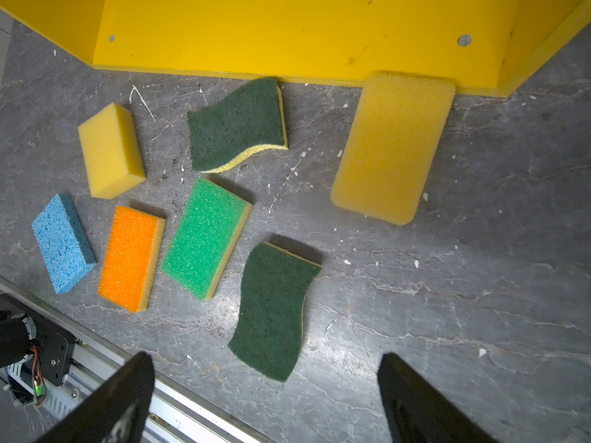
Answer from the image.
Would the yellow sponge at (404, 103) be left of centre in a horizontally flipped copy of this image? yes
To shift a zoomed-in viewing window from the yellow sponge at (404, 103) over to the orange sponge at (138, 228), would the window move left or right? left
To bring the camera into contact with one of the orange sponge at (138, 228) or the yellow sponge at (404, 103), which needs more travel? the orange sponge
If the robot turns its camera a little to the left, does the orange sponge at (138, 228) move toward the middle of the view? yes
To crop this photo so the bright green sponge at (217, 211) stays in but the light blue foam sponge at (64, 246) is cut off, which side should I trim from, left or right? left
If the arm drove the camera straight at either of the orange sponge at (138, 228) or the yellow sponge at (404, 103) at the same speed, which would leave more time to stop before impact? the orange sponge
